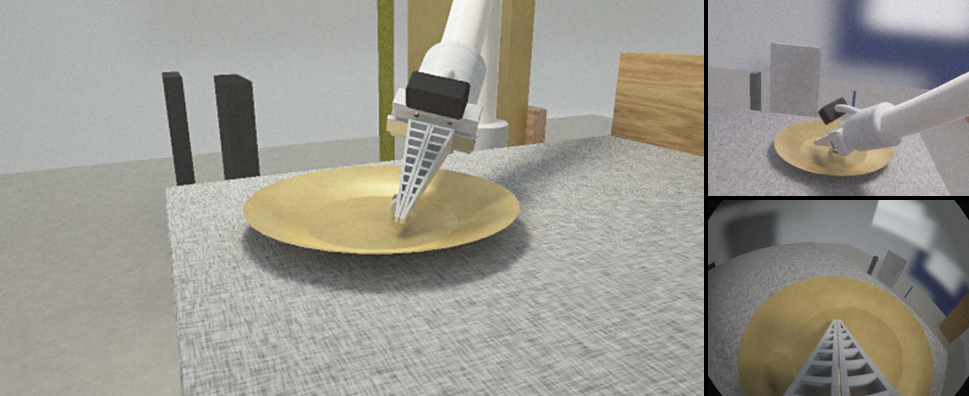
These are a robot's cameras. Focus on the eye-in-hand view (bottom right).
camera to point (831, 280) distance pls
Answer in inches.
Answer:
6.3 inches
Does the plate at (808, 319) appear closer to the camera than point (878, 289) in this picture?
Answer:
Yes
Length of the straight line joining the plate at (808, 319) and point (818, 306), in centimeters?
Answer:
2.6 centimeters
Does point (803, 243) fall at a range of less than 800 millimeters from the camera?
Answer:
Yes
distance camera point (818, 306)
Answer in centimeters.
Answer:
13.3 centimeters
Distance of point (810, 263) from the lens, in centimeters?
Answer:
24.4 centimeters
